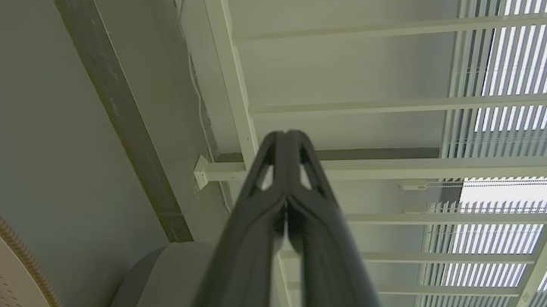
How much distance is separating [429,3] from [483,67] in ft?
0.672

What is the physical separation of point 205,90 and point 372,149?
539 mm

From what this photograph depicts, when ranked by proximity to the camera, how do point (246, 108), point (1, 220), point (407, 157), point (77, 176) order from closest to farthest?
point (1, 220), point (77, 176), point (246, 108), point (407, 157)

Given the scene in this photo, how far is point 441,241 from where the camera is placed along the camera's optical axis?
45.26 inches

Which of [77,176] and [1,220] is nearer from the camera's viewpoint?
[1,220]

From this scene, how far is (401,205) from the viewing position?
1.176 meters

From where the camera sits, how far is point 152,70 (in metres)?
0.786

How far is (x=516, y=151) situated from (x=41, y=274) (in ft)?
3.613

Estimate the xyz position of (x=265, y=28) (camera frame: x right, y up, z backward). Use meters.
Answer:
(-0.022, 0.341, -0.979)

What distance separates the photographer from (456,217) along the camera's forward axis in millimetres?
1061

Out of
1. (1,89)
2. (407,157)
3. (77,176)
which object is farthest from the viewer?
(407,157)

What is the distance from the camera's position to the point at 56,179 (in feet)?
2.013

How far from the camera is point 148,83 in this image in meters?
0.768

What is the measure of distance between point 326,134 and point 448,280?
65.4cm

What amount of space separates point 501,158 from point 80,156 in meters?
0.966

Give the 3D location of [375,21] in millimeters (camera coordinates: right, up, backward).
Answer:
(265, 344, -936)

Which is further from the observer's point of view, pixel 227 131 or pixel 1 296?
pixel 227 131

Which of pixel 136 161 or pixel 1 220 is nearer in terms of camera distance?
pixel 1 220

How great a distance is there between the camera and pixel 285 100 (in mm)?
1132

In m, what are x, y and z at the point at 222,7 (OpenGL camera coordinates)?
(-0.102, 0.290, -0.707)

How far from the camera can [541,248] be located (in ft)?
3.479

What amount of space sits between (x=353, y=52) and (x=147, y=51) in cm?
54.5

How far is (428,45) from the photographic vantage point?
96.1cm
